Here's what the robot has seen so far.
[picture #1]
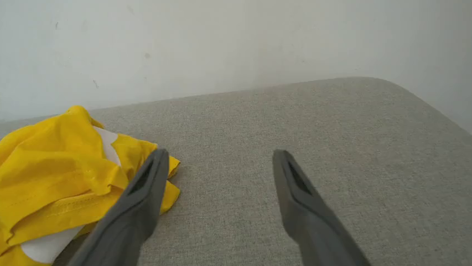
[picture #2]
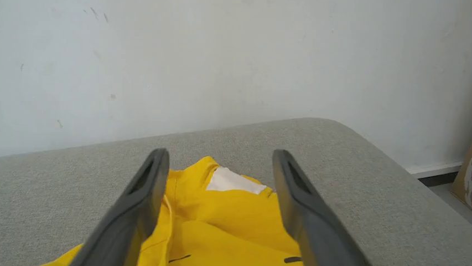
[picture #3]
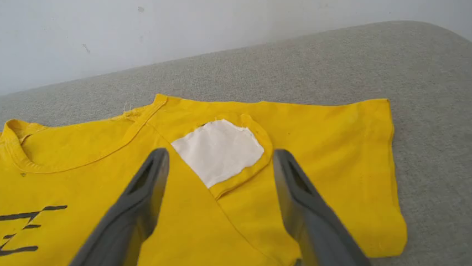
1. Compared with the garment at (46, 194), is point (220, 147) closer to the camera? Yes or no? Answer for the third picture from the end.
no
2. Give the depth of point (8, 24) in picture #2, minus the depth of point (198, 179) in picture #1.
16.7 centimetres
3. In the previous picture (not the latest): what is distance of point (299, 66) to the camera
57.7 centimetres
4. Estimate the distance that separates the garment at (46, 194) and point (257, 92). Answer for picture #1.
33.6 centimetres
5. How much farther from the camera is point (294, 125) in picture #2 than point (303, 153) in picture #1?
19.4 centimetres
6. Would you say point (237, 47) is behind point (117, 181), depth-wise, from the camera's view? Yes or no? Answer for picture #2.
yes
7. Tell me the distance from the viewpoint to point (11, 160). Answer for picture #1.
17.8 centimetres
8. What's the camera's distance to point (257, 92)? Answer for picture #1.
45.1 centimetres
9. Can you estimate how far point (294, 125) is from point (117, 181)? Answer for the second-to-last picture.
30.8 centimetres
